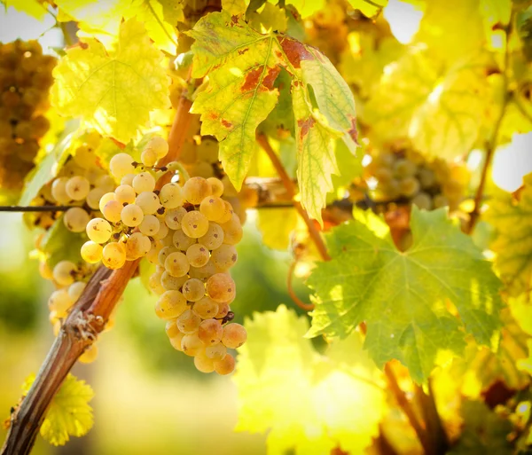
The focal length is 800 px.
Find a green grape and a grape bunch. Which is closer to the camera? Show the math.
Green grape: pixel (170, 305), depth ≈ 35.3 cm
Grape bunch: pixel (417, 180), depth ≈ 60.1 cm
Compare the depths: 35.3 < 60.1
Answer: green grape
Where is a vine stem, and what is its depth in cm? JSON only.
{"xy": [326, 256], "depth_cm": 50.1}
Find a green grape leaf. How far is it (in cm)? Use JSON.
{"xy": [258, 97], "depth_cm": 37.3}
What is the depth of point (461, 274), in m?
0.473
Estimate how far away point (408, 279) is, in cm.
47.1
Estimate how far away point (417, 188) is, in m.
0.597
